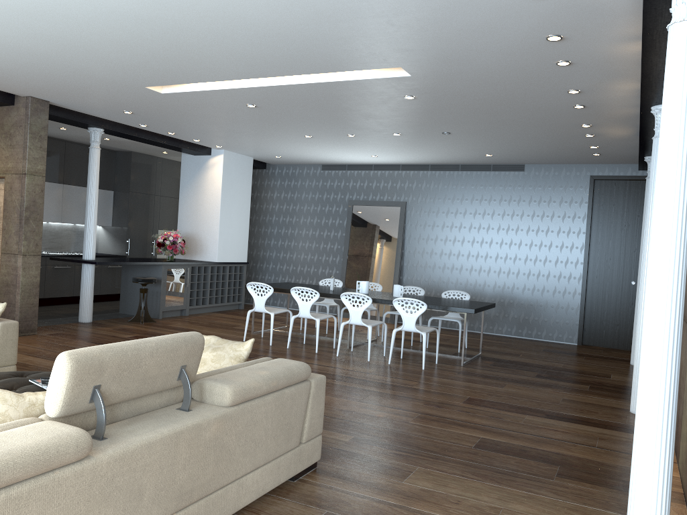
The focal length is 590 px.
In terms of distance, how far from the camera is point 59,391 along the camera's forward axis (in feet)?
7.34

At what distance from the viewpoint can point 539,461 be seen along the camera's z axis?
4142mm

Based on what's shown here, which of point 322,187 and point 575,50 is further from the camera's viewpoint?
point 322,187

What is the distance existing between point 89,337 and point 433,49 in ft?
18.5

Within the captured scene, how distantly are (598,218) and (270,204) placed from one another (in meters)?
6.40

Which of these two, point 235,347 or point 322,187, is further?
point 322,187

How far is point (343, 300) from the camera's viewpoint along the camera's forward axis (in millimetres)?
7458

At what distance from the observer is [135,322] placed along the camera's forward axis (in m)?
9.22

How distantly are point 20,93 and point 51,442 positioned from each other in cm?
658

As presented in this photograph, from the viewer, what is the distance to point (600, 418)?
537 centimetres

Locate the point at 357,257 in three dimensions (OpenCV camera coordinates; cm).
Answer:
(27, 1, 1153)

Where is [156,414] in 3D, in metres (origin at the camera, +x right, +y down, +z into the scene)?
(-0.85, 0.71, 2.71)

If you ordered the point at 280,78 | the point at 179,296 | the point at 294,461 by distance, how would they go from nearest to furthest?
the point at 294,461 < the point at 280,78 < the point at 179,296

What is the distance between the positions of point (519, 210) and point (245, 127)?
16.1ft

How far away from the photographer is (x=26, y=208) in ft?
24.4

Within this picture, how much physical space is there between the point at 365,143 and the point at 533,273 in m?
3.67

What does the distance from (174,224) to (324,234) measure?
11.5ft

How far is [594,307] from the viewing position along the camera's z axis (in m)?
9.84

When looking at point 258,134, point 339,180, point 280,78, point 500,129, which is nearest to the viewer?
point 280,78

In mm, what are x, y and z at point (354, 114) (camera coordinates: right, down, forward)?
(134, -1736, 7211)

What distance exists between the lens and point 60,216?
1095 cm

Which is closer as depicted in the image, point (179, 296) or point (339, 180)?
point (179, 296)

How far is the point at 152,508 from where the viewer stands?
2.42 metres
